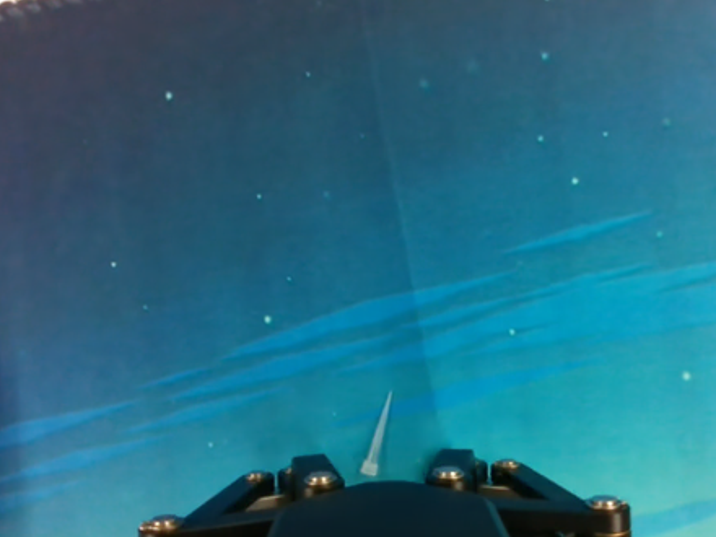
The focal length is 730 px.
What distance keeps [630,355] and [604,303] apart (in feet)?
0.072

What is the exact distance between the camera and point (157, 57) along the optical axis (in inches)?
11.66

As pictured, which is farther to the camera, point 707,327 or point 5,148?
point 5,148

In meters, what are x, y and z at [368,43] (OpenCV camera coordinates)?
(0.004, -0.089, 0.290)

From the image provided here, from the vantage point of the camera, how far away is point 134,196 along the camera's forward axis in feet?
0.964

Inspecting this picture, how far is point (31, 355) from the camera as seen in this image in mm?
293

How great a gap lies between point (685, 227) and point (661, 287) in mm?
25

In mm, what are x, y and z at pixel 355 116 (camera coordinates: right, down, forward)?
(-1, -60, 289)

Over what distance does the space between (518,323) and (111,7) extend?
0.667ft

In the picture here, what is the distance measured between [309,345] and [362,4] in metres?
0.136

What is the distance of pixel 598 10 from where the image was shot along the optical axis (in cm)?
28.4

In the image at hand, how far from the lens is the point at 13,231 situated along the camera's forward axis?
297 millimetres

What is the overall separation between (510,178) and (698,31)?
0.092 metres

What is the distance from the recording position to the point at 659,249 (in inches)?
10.94

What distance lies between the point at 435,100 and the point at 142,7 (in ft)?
0.401

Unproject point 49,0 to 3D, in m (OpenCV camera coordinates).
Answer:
(-0.123, -0.107, 0.301)

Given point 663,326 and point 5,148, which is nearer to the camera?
point 663,326

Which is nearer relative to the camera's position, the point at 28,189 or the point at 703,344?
the point at 703,344

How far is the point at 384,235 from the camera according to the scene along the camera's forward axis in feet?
0.937

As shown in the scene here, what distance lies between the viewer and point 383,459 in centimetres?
28.1

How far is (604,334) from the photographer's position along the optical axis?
278 mm
